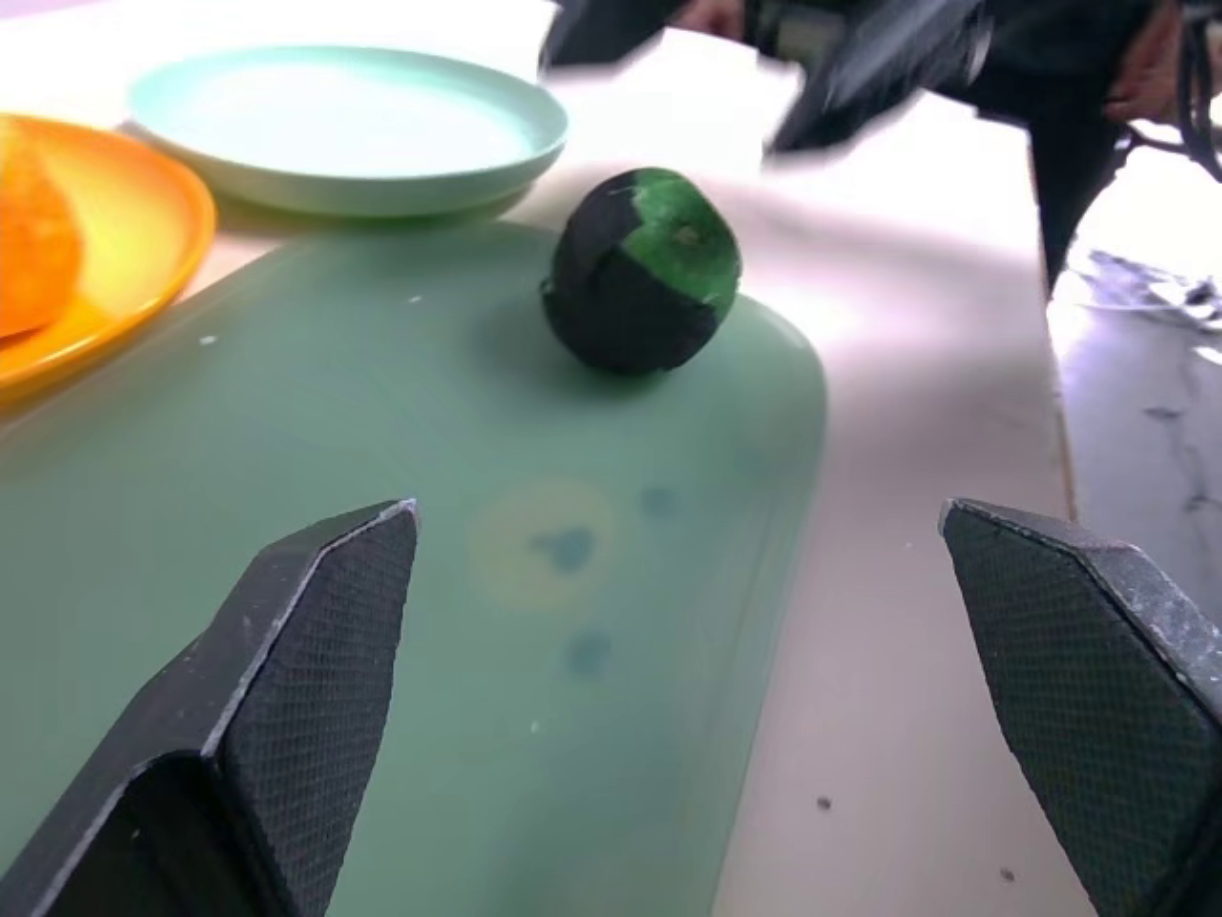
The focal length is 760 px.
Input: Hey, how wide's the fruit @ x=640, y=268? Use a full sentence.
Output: Width-wise, the fruit @ x=640, y=268 comes in at 2.4 in.
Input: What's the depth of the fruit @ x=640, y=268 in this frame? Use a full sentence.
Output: Measured from the camera, the fruit @ x=640, y=268 is 8.4 in away.
